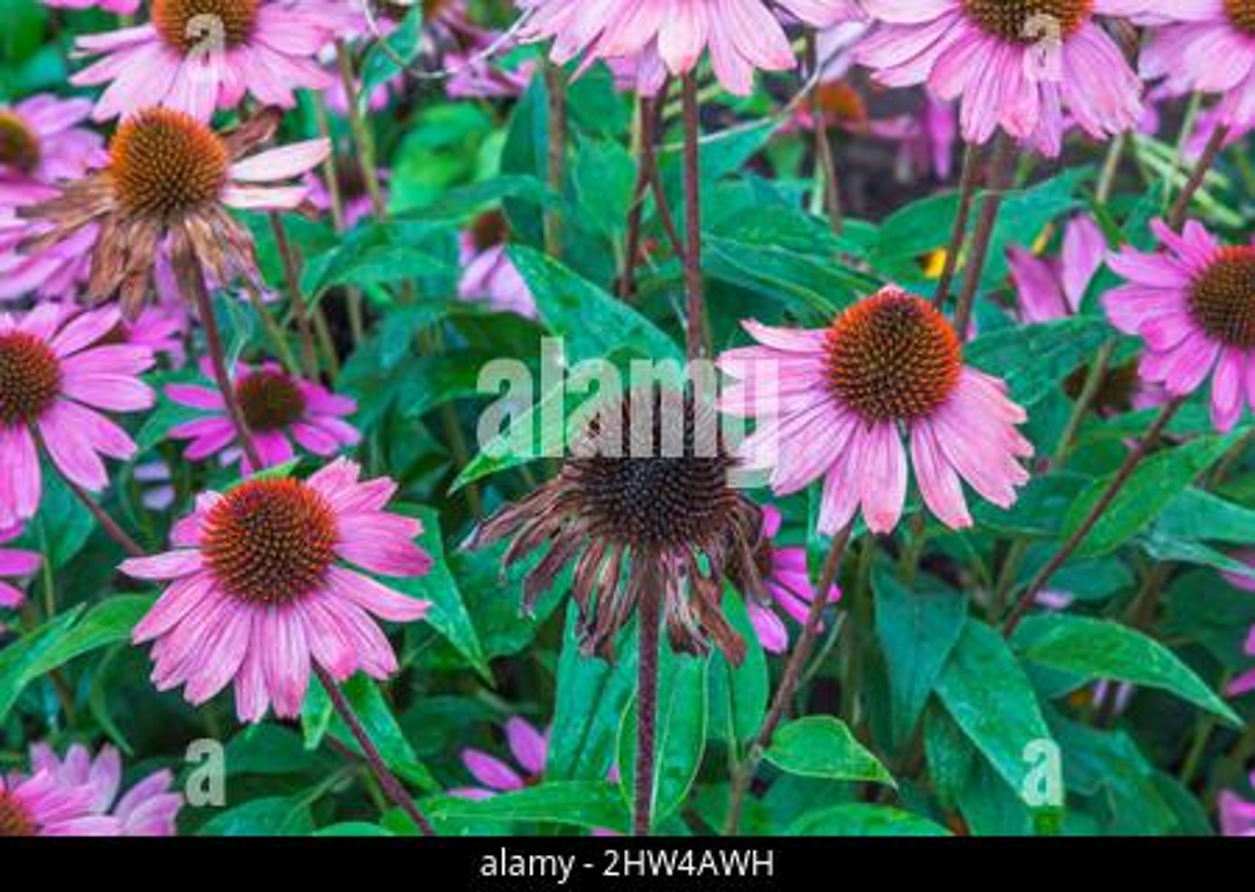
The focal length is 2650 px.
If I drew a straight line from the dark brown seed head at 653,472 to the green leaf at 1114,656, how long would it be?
Approximately 19.7 centimetres.

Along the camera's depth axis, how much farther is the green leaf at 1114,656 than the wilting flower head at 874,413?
Approximately 10.3 centimetres.

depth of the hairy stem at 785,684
Approximately 70.3 centimetres.

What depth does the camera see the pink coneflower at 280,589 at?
Approximately 69.0 centimetres.

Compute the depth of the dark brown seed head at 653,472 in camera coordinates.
Approximately 64.3 centimetres.

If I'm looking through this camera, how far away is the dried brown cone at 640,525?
Approximately 64.7 centimetres.

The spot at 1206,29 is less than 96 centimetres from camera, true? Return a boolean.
True

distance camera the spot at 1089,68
Approximately 71.0 centimetres.

